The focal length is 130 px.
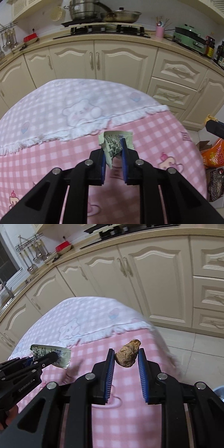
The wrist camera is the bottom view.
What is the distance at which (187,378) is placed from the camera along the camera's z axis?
2.392 feet

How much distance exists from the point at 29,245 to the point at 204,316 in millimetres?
2131

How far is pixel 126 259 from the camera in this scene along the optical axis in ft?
2.15

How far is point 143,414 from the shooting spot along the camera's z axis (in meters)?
0.14

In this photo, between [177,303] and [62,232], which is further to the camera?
[62,232]

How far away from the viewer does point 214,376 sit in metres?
0.63

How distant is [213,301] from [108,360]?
2.480 ft

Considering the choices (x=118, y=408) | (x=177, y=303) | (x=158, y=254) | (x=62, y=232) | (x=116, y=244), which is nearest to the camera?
(x=118, y=408)

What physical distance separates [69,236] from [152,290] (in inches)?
59.21

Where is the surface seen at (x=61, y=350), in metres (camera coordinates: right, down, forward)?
(-0.092, 0.027, 0.218)

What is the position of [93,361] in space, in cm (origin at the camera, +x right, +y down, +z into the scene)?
(-3.5, 4.8, 23.2)

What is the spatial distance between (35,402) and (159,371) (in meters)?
0.09

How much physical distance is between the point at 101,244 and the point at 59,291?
772mm

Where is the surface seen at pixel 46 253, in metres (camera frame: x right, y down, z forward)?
(-0.995, -1.129, 1.385)

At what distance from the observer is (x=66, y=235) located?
131.9 cm

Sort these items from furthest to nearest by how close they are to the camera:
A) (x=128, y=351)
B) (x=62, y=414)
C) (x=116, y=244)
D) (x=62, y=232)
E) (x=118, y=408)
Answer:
(x=62, y=232)
(x=116, y=244)
(x=118, y=408)
(x=128, y=351)
(x=62, y=414)

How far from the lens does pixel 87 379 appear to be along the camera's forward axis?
83mm

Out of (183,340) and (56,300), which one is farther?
(56,300)

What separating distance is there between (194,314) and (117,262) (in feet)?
1.99

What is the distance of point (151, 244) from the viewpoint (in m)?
0.49

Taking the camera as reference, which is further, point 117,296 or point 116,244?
point 117,296

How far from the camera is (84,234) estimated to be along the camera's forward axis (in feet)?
3.89

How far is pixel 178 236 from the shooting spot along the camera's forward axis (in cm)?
37.9
